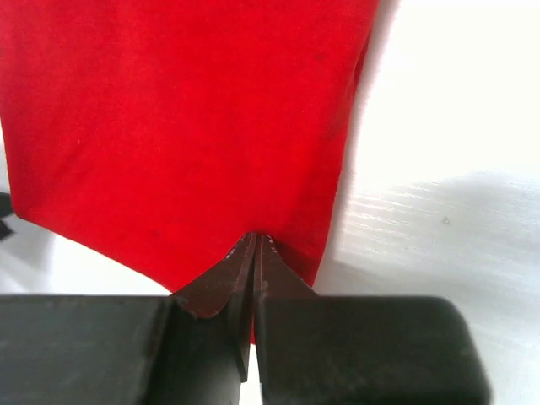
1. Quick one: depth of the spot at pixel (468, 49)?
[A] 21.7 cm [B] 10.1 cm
B
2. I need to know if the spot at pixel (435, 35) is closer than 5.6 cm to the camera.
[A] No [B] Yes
A
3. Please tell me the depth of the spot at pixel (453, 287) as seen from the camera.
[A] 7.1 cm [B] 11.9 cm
B
